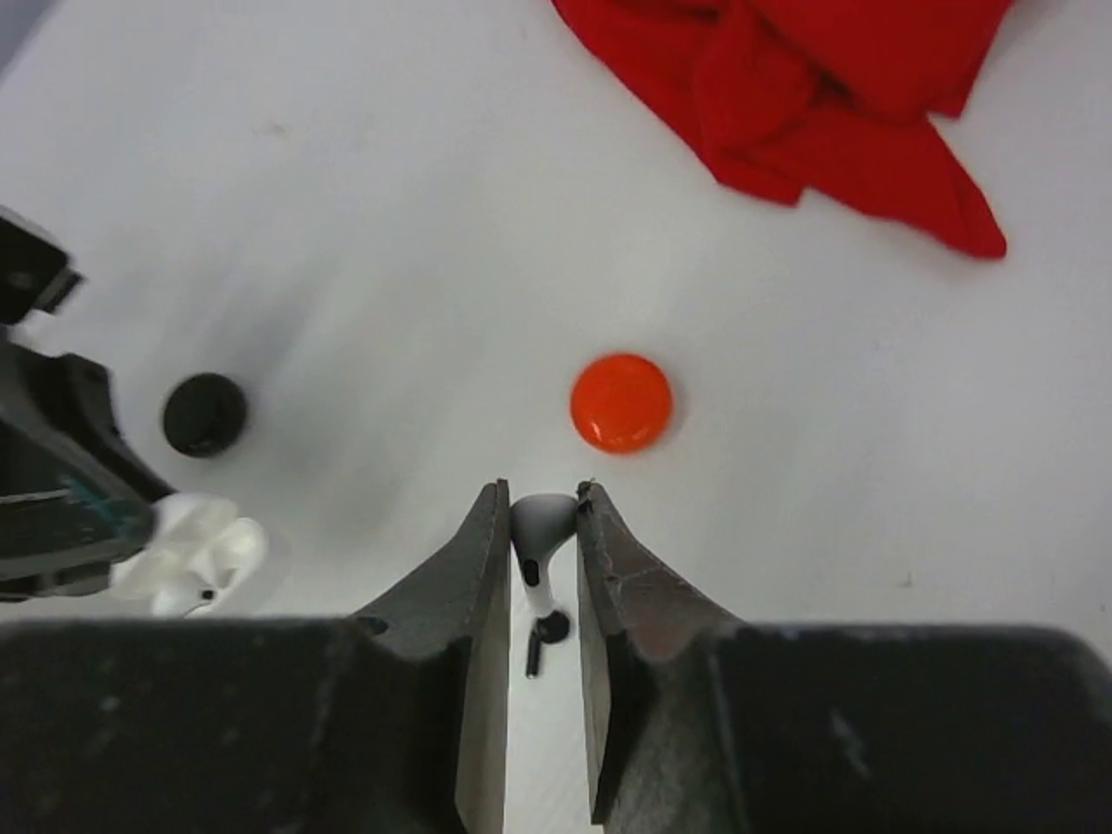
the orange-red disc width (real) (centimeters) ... 4.7
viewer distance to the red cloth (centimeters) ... 31.8
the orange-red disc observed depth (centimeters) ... 31.5
